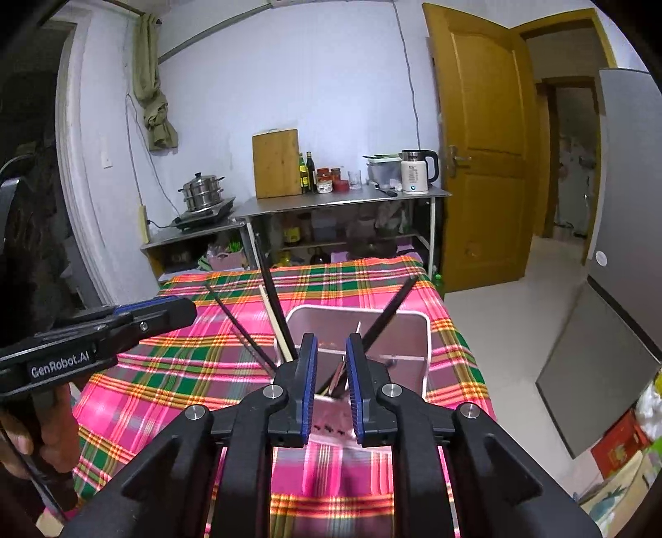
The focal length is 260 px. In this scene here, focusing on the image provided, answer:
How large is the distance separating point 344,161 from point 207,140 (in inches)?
37.82

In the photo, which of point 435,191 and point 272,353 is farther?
point 435,191

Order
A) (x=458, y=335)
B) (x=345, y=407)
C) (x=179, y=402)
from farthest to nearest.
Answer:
(x=458, y=335) > (x=179, y=402) > (x=345, y=407)

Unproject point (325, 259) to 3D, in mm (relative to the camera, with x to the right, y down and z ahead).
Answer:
(-17, -126, 1715)

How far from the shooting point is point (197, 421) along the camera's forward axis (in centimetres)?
6.2

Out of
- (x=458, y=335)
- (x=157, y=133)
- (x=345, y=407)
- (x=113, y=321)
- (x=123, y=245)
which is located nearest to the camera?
(x=113, y=321)

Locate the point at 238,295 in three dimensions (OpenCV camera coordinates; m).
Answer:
(-0.216, 0.042, 0.590)

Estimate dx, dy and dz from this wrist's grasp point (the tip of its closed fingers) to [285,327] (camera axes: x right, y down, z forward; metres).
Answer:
(-0.043, 0.011, 0.112)

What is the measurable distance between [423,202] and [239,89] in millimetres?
1450

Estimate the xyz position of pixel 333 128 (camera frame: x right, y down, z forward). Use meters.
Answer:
(0.035, -0.962, 1.439)

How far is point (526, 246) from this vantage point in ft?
4.889

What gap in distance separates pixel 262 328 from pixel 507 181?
5.429 ft

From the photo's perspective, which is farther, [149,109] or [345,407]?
[149,109]

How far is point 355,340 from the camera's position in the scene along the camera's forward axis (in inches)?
4.60

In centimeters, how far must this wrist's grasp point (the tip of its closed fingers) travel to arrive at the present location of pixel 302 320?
16.2

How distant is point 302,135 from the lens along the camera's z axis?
1460 mm

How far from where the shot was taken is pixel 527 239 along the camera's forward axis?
1.465 m

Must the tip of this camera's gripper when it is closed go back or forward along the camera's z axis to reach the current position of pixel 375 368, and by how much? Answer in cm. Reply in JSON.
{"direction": "back", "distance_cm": 3.1}

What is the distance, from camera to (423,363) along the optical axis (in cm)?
21.6

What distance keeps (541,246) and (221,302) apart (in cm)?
306.0

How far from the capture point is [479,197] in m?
1.304

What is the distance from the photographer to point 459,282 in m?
1.584

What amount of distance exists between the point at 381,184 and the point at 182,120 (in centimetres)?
145.9

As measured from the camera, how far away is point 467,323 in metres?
1.356

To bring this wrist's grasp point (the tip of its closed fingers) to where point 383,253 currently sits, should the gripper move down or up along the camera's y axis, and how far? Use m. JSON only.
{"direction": "up", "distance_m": 0.178}

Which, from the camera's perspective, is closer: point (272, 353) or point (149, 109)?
point (272, 353)

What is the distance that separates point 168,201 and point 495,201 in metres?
2.229
